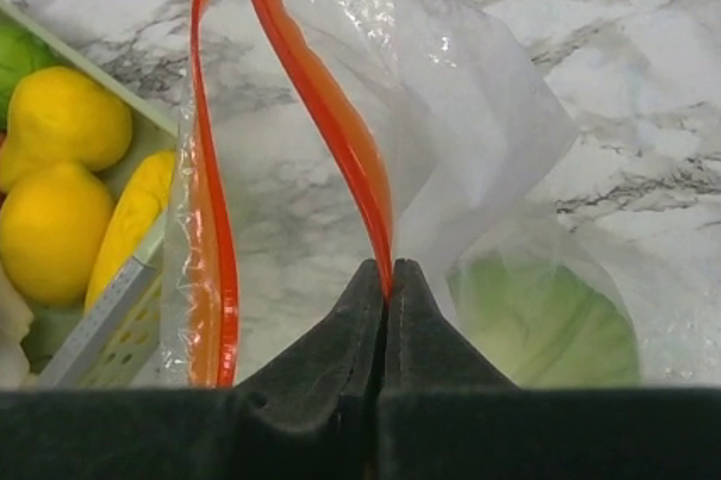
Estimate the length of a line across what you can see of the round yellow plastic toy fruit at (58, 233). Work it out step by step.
Real span ≈ 5.9 cm
Edge pixels: (0, 213), (99, 247)
Span in pixels = √((99 - 0)² + (247 - 213)²) = 105 px
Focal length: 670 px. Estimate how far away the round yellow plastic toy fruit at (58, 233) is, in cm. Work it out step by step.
Depth = focal length × real span / span in pixels = 670 × 5.9 / 105 = 37.6 cm
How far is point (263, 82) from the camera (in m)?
0.441
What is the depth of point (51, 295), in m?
0.385
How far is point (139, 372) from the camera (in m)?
0.397
